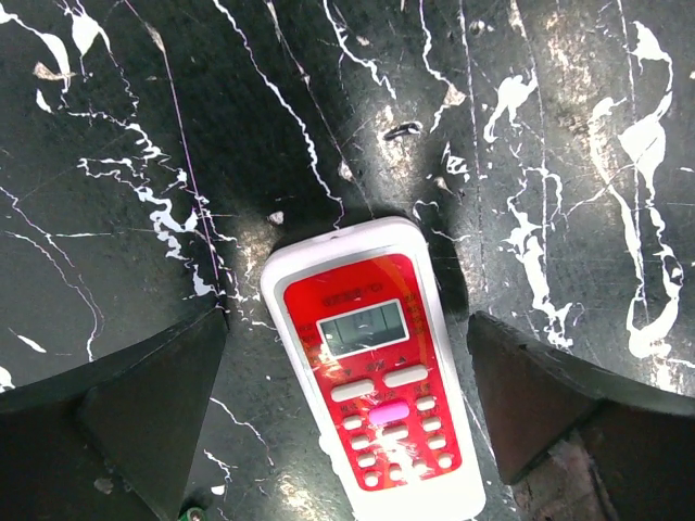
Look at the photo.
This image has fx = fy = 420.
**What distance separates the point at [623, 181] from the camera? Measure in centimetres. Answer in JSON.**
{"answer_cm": 14.0}

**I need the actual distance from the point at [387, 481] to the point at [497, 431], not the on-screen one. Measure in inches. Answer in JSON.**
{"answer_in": 2.5}

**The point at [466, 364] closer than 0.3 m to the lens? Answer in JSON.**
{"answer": true}

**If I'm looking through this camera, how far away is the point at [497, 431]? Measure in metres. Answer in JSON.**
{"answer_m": 0.118}

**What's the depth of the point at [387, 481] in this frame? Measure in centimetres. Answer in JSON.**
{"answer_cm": 16.2}

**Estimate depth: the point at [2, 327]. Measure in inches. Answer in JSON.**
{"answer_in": 5.9}

